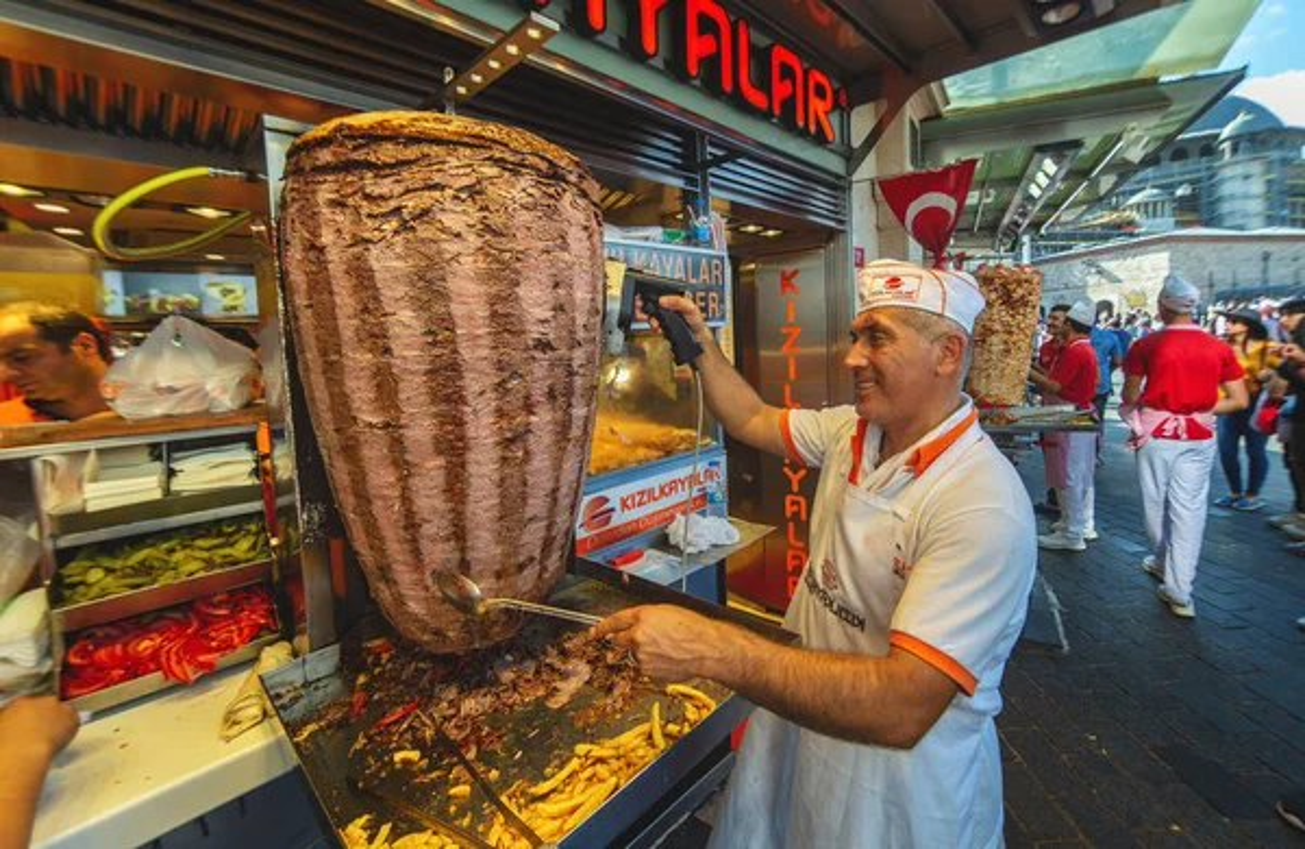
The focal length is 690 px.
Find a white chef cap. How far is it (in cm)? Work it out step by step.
Pixel: (921, 290)
Endpoints: (858, 279), (982, 303)
Size in the image = sqrt((982 - 858)**2 + (303 - 279)**2) = 126 px
Actual size ~ 26.1 cm
Distance = focal length * actual size / size in the image = 690 * 26.1 / 126 = 142.9 cm
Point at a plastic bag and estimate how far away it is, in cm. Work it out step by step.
Pixel: (181, 373)
Endpoints: (101, 384), (257, 364)
Size in the image = sqrt((257 - 101)**2 + (384 - 364)**2) = 157 px
Actual size ~ 30.5 cm
Distance = focal length * actual size / size in the image = 690 * 30.5 / 157 = 134.0 cm
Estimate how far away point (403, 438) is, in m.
0.84
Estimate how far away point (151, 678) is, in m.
1.28
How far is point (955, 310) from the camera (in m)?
1.41
